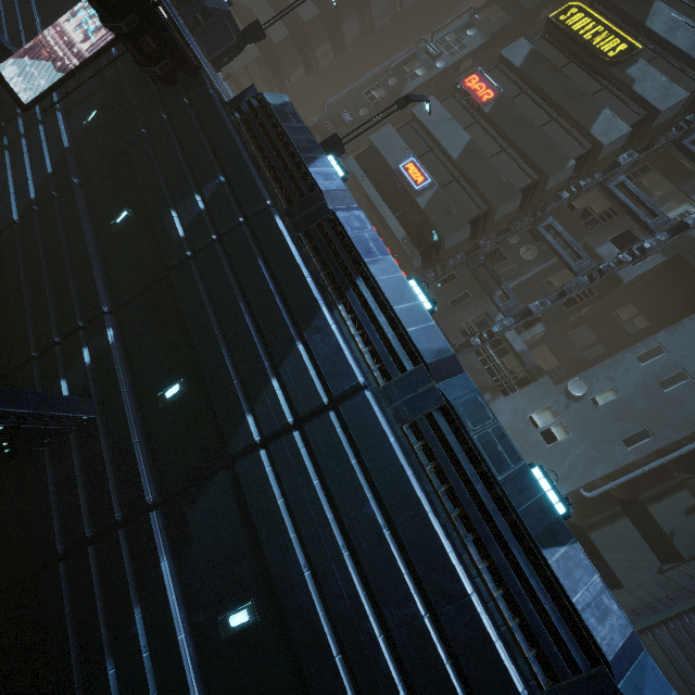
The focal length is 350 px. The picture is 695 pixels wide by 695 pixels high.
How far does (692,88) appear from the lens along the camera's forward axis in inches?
687

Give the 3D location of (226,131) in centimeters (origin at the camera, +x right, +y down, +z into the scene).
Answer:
(-388, -691, 1114)

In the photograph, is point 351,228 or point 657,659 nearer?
point 351,228

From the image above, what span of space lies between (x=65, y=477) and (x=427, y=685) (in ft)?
32.2

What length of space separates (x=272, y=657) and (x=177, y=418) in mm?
5678

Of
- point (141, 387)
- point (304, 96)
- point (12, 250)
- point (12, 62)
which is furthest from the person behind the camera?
point (304, 96)

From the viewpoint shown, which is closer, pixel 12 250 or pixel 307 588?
pixel 307 588

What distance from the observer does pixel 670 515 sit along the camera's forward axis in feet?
54.5

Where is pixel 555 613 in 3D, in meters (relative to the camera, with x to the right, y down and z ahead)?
(3.73, 4.76, 6.23)

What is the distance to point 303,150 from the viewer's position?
10.9 m

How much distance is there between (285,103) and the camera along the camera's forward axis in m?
12.0

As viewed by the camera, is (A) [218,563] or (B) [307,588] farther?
(A) [218,563]

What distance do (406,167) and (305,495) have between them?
757 inches

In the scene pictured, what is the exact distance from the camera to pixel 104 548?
8.44 m

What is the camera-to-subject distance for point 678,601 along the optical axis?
14.0 metres

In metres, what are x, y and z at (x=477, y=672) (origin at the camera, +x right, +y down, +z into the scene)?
(2.21, 5.54, 5.92)

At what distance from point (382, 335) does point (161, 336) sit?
20.8 ft

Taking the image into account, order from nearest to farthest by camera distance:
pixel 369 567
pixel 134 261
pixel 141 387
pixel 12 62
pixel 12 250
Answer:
pixel 369 567 < pixel 141 387 < pixel 134 261 < pixel 12 250 < pixel 12 62

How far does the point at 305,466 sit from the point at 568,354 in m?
21.2

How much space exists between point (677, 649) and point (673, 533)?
5.07 metres

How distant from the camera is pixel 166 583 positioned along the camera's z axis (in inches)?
308

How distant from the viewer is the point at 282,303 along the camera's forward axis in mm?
8992

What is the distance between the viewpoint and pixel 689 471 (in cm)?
1759
